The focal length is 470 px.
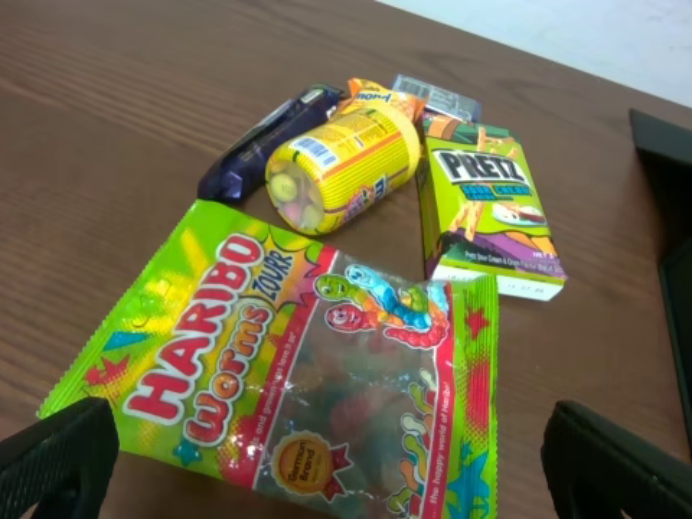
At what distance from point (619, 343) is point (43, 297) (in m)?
0.324

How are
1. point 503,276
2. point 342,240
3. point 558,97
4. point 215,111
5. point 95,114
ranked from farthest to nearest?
point 558,97
point 215,111
point 95,114
point 342,240
point 503,276

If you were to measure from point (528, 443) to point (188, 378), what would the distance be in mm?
167

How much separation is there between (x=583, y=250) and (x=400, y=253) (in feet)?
0.468

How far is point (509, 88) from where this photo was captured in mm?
478

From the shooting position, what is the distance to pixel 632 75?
554mm

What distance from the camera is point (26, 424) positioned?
186 millimetres

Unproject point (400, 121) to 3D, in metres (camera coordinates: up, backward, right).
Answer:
(0.086, -0.294, 0.033)

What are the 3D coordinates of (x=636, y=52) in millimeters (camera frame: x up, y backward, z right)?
(234, -539, 328)

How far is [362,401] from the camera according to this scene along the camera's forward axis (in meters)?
0.205

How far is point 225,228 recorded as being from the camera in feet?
0.870

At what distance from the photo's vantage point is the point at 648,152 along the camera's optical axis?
1.483 feet

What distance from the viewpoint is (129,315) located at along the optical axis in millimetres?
215

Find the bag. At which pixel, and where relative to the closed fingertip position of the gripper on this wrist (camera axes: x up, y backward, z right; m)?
[293, 359], offset (-0.011, -0.115, -0.019)

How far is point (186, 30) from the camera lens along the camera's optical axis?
412 mm

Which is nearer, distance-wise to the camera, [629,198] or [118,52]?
[118,52]

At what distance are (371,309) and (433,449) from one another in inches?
2.92

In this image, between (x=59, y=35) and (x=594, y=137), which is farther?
(x=594, y=137)
